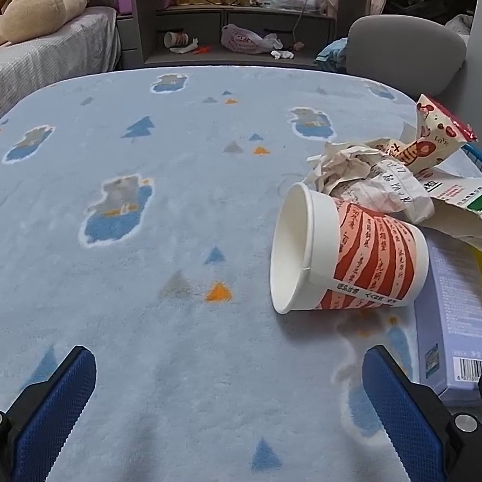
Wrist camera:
If you kept only the pixel columns with index above width / 2, would the paper cup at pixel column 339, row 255 still be visible?
=> yes
Because of the paper cup, which side of the frame is the risky lane, left or right?
=> right
